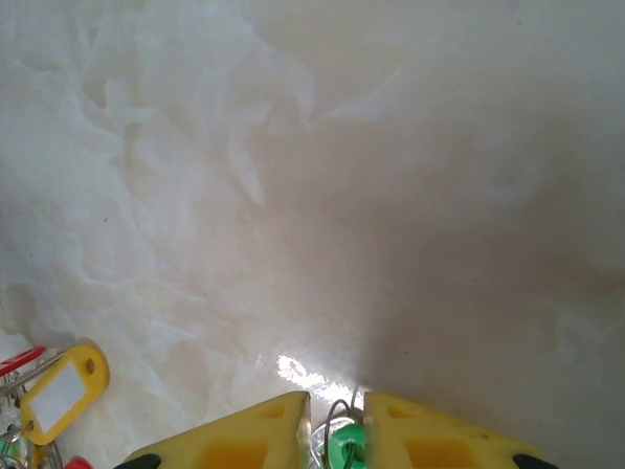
**Suppose a robot must pull the red tag at pixel x=26, y=356, not push it, so it lines up with the image centre. Which side of the red tag at pixel x=26, y=356 should the gripper hold, left or right?**
right

**Imagine arms parked at each side of the frame. Which arm, left or right, would need to stretch less to reach the yellow tag at pixel x=77, y=379?**
left

